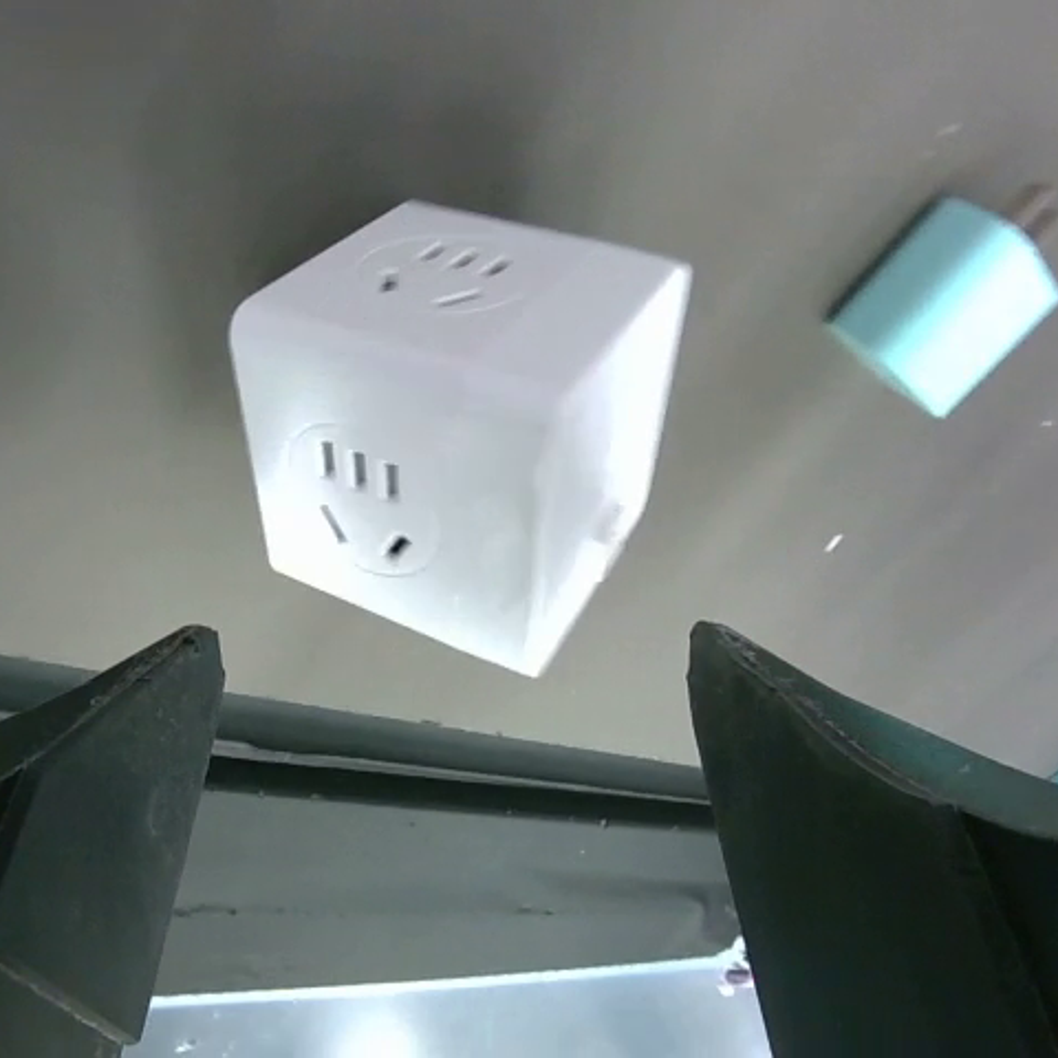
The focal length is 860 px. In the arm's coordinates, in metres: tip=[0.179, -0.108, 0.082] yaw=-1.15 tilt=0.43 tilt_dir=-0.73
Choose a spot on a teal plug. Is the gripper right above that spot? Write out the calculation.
Teal plug: at (966, 287)
Where the gripper would land: (446, 632)
Gap right in the picture: about 0.156 m
Gap up in the picture: about 0.018 m
Picture right, in the arm's axes = (cos(yaw), sin(yaw)) = (cos(-1.15), sin(-1.15)) = (0.408, -0.913)
Picture up, in the arm's axes = (-sin(yaw), cos(yaw)) = (0.913, 0.408)
Move = gap right * picture right + gap up * picture up = 0.156 * (0.408, -0.913) + 0.018 * (0.913, 0.408) = (0.080, -0.135) m
Goal = tip + move = (0.179, -0.108) + (0.080, -0.135) = (0.259, -0.243) m
Distance to move = sqrt(0.080^2 + (-0.135)^2) = 0.157 m
Lined up (within 0.02 m)? 0.157 >= 0.02, so no
